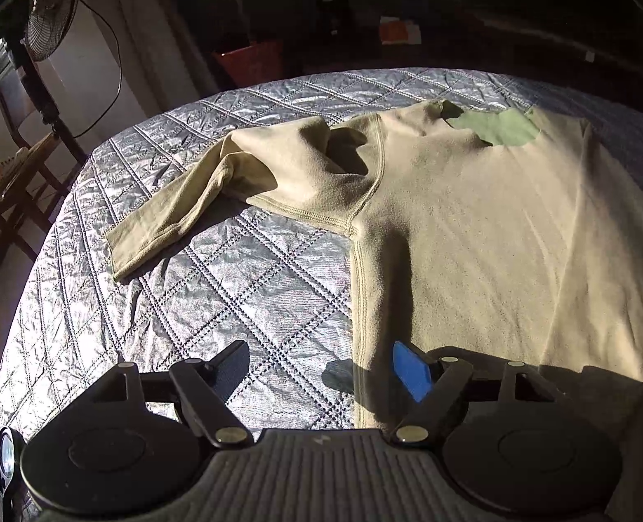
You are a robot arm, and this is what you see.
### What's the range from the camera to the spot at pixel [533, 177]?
21.3 cm

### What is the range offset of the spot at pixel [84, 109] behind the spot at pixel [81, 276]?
54.1 cm

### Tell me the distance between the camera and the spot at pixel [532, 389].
6.8 cm

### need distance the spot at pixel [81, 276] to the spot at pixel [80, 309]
4.5 cm

